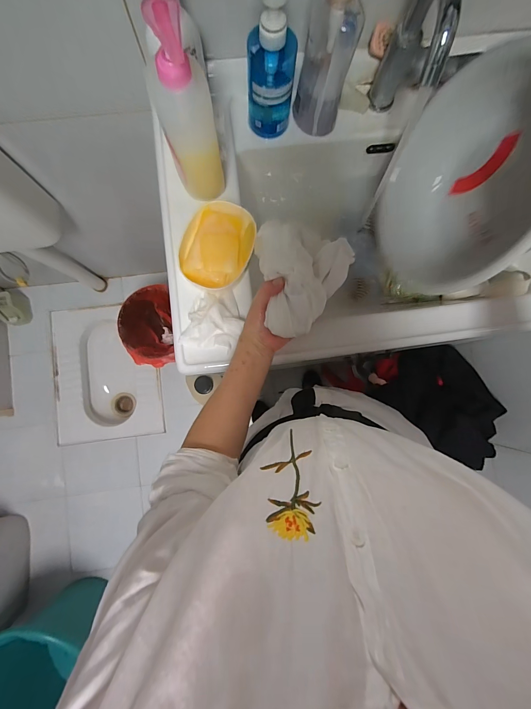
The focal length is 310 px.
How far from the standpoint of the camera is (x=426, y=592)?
0.178 metres

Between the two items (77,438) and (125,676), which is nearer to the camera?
(125,676)

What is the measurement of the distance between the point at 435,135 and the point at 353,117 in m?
0.146

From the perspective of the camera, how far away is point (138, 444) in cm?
134.8

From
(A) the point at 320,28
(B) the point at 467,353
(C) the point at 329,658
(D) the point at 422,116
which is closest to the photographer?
(C) the point at 329,658

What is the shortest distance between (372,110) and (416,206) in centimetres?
18.4

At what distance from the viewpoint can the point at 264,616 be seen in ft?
0.584

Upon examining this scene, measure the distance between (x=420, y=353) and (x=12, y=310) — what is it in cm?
159.4

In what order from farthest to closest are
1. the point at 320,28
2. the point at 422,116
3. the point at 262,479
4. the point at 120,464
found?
the point at 120,464
the point at 422,116
the point at 320,28
the point at 262,479

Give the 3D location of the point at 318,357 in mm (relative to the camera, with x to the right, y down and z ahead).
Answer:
(109, 6, 636)

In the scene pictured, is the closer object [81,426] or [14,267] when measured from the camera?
[14,267]

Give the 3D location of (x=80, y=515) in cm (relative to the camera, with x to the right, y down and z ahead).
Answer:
(-79.7, 69.5, 133.4)

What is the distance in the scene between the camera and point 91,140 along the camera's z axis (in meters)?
1.054

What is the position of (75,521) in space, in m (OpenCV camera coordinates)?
(-0.815, 0.717, 1.327)

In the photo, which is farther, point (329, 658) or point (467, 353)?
point (467, 353)

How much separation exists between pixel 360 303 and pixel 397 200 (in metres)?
0.189

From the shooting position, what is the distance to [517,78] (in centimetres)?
39.3

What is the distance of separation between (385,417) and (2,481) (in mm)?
1644

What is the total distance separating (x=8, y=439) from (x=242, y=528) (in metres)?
1.627

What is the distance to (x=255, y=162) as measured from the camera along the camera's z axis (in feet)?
1.890

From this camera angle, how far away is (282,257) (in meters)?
0.408

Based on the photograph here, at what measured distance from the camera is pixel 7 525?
3.942 feet

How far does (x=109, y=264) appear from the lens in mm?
1331
